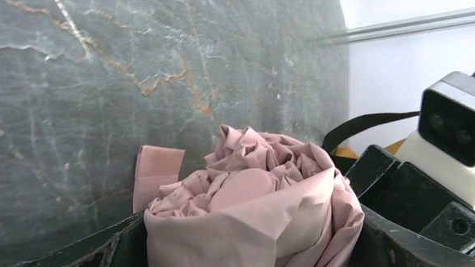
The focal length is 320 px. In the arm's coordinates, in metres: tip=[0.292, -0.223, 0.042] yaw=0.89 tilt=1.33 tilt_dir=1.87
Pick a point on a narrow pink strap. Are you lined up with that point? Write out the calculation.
Narrow pink strap: at (158, 164)
Spot straight below the gripper: (178, 205)
Error right in the picture ≈ -0.017 m
Error up in the picture ≈ 0.020 m
Picture right, in the arm's axes = (cos(yaw), sin(yaw)) = (cos(0.89), sin(0.89)) = (0.629, 0.777)
Picture up, in the arm's axes = (-sin(yaw), cos(yaw)) = (-0.777, 0.629)
Move = error right × picture right + error up × picture up = -0.017 × (0.629, 0.777) + 0.020 × (-0.777, 0.629) = (-0.026, -0.001) m
Goal = tip + move = (0.292, -0.223) + (-0.026, -0.001) = (0.266, -0.224) m
Distance to move = √((-0.026)² + (-0.001)²) = 0.026 m
Lined up (within 0.02 m)? 0.026 ≥ 0.02, so no
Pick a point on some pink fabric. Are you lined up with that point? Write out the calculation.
Pink fabric: at (252, 238)
Spot straight below the gripper: (178, 205)
Error right in the picture ≈ -0.053 m (as if seen from straight overhead; perspective puts the point's pixel right of the landing spot)
Error up in the picture ≈ -0.007 m
Picture right, in the arm's axes = (cos(yaw), sin(yaw)) = (cos(0.89), sin(0.89)) = (0.629, 0.777)
Picture up, in the arm's axes = (-sin(yaw), cos(yaw)) = (-0.777, 0.629)
Move = error right × picture right + error up × picture up = -0.053 × (0.629, 0.777) + (-0.007) × (-0.777, 0.629) = (-0.028, -0.046) m
Goal = tip + move = (0.292, -0.223) + (-0.028, -0.046) = (0.264, -0.269) m
Distance to move = √((-0.028)² + (-0.046)²) = 0.054 m
Lined up (within 0.02 m)? 0.054 ≥ 0.02, so no
